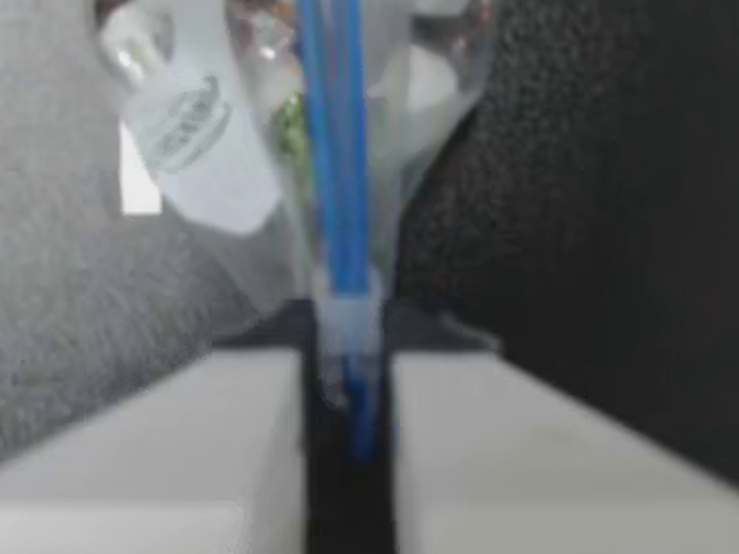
Prompt: Depth reading at point (34, 374)? No need to be exact.
Response: Around 11 inches.

Prompt: What distance is point (612, 247) from the camera at? No need to be exact.
Response: Around 11 inches.

Prompt: Please determine how far apart point (612, 247) and point (10, 235) are. No need to be exact.
Response: Around 5 inches.

Prompt: I'd like the distance from the camera to point (10, 235). No need to be exact.
Response: Around 11 inches.

Prompt: How far apart are point (545, 134) and point (34, 374) in real space, point to point? No need to be exact.
Response: Around 5 inches.

Prompt: Need depth of point (545, 134) from the camera. No need to be exact.
Response: Around 11 inches.

Prompt: How far does point (606, 24) lie from the point of view of this shot? No need to be exact.
Response: Around 11 inches.

